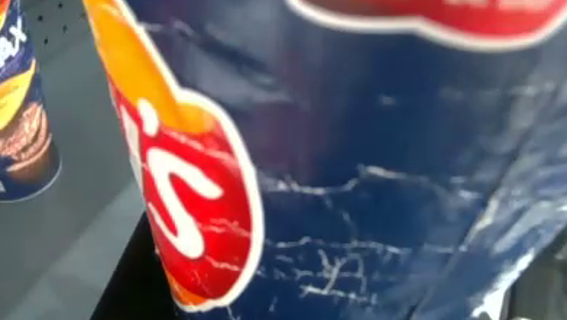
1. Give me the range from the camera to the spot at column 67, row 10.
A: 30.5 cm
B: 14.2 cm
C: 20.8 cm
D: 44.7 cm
D
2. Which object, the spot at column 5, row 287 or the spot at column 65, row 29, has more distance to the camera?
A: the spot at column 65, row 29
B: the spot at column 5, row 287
A
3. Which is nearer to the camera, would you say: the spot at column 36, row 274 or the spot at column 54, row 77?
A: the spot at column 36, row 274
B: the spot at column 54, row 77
A
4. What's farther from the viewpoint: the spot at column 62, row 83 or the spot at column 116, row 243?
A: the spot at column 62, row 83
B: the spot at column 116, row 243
A
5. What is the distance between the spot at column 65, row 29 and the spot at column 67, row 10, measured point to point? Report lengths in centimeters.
1.8 cm.
